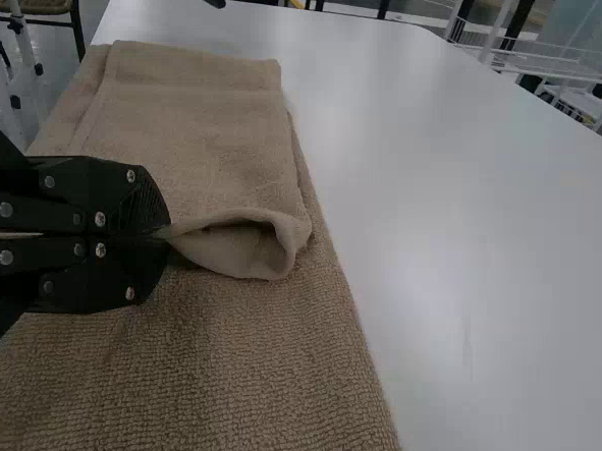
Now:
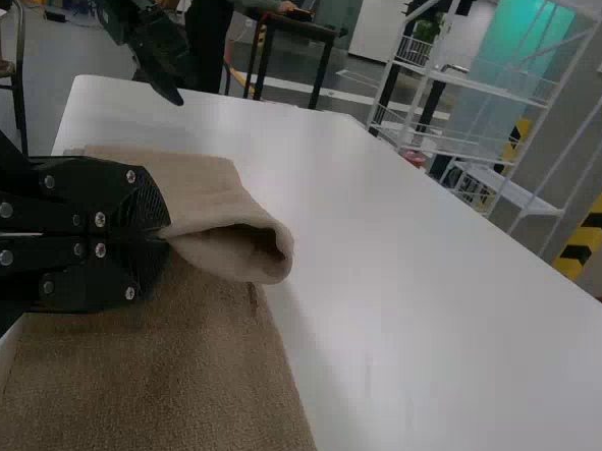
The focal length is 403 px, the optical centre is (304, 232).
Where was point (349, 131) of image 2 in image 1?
[426, 42]
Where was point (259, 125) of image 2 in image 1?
[319, 37]
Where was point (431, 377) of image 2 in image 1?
[551, 343]
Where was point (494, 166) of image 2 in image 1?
[594, 88]
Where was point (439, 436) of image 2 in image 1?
[571, 429]
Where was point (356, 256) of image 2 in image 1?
[440, 183]
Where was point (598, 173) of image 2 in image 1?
out of view
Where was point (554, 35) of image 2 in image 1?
out of view
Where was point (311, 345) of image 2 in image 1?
[386, 295]
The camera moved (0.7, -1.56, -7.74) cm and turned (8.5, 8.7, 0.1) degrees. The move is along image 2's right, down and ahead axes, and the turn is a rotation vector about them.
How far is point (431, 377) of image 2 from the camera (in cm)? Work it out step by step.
In image 1: (551, 343)
Lens distortion: small
Corrected for the turn = (551, 343) rotated by (-8.5, -8.7, -0.1) degrees = (484, 399)
Shift in x = 484 − 431 = 53 px
Pixels from centre = 484 − 304 = 180 px
Depth = (focal length × move right − pixels from centre × move ahead) / shift = (403 × 0.7 − 180 × (-7.74)) / 53 = (282.1 − (-1393.2)) / 53 = 1675.3 / 53 = 31.6 cm
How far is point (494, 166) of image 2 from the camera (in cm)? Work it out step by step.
In image 1: (594, 88)
Lens distortion: small
Corrected for the turn = (594, 88) rotated by (-8.5, -8.7, -0.1) degrees = (501, 161)
Shift in x = 501 − 494 = 7 px, too small to triangulate
Depth ≈ 242.3 cm
